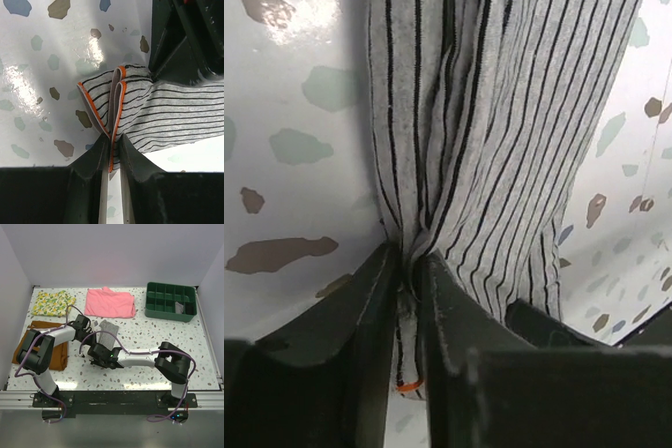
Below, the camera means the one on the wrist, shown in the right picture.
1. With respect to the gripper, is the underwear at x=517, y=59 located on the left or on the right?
right
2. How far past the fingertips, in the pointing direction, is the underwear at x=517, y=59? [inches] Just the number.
1.1
